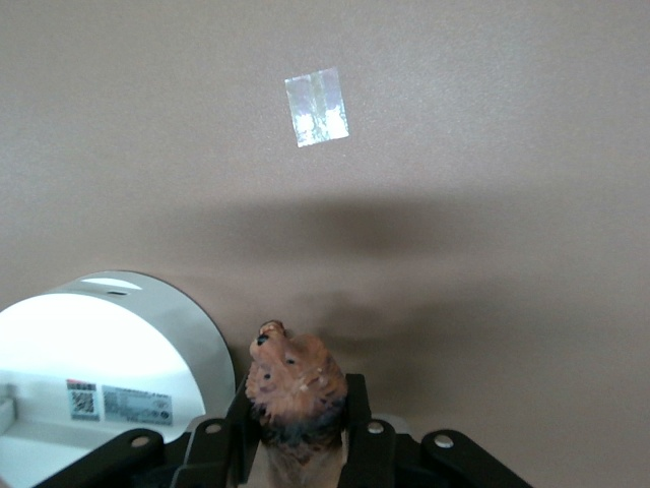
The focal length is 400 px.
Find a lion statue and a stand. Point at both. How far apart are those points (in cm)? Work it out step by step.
Lion statue: pixel (293, 383), depth ≈ 13.0 cm
Stand: pixel (112, 356), depth ≈ 17.5 cm
Offset in the image plane ≈ 8.5 cm
Depth offset = 17.5 - 13.0 = 4.5 cm
Total distance = √(offset in the image plane² + depth offset²) = √(8.5² + 4.5²) = 9.6 cm
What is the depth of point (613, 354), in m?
0.184
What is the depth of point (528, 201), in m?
0.174
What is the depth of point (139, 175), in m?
0.188
